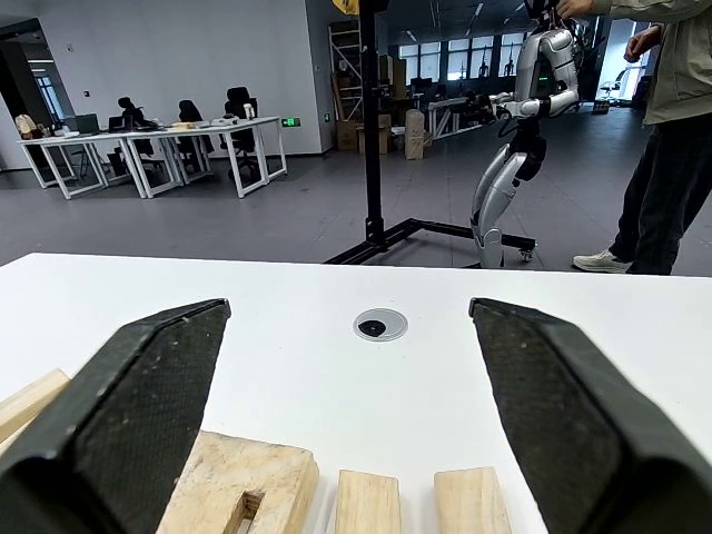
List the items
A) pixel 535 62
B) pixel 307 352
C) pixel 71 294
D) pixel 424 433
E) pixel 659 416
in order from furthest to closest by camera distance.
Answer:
pixel 535 62, pixel 71 294, pixel 307 352, pixel 424 433, pixel 659 416

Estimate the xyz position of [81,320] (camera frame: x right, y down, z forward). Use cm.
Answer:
(-33.2, 4.0, 41.4)

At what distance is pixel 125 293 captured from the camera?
1.533ft

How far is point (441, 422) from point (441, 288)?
18.8 cm

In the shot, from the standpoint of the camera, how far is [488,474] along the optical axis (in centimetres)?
19.7

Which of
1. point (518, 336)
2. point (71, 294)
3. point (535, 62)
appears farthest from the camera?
point (535, 62)

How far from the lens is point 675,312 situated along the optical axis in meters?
0.33

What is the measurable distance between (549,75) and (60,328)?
1595 mm

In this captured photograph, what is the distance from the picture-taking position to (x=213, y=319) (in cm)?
9.3

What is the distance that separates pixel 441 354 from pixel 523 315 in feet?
0.81

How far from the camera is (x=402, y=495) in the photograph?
0.21 m

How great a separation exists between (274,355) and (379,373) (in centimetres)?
10.5

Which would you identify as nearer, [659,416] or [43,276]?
[659,416]

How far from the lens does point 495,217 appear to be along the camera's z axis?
1501 millimetres

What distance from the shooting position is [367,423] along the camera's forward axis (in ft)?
0.84

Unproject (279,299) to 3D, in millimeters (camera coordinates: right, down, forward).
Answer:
(-90, 14, 414)

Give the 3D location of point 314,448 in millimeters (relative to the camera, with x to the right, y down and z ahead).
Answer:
(-28, 114, 241)

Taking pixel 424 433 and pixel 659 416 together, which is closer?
pixel 659 416

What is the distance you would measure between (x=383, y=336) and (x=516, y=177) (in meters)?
1.37

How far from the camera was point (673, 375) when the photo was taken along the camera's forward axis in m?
0.27

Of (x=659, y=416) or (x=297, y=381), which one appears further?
(x=297, y=381)

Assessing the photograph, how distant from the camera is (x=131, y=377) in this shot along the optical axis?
0.200ft

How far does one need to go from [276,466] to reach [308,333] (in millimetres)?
164
